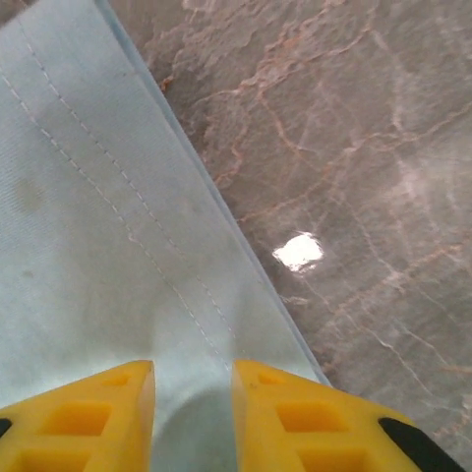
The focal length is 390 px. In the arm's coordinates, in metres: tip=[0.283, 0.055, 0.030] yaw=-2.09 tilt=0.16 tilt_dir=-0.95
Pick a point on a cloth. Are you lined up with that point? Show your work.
Cloth: at (61, 243)
Going straight down, the gripper lands at: (190, 344)
Gap right in the picture ≈ -0.032 m
Gap up in the picture ≈ 0.030 m
Picture right, in the arm's axes = (cos(yaw), sin(yaw)) = (cos(-2.09), sin(-2.09)) = (-0.496, -0.868)
Picture up, in the arm's axes = (-sin(yaw), cos(yaw)) = (0.868, -0.496)
Move = gap right × picture right + gap up × picture up = -0.032 × (-0.496, -0.868) + 0.030 × (0.868, -0.496) = (0.042, 0.013) m
Target = tip + move = (0.283, 0.055) + (0.042, 0.013) = (0.325, 0.068) m
Distance to move = √(0.042² + 0.013²) = 0.044 m
Lined up (within 0.02 m)? 0.044 ≥ 0.02, so no
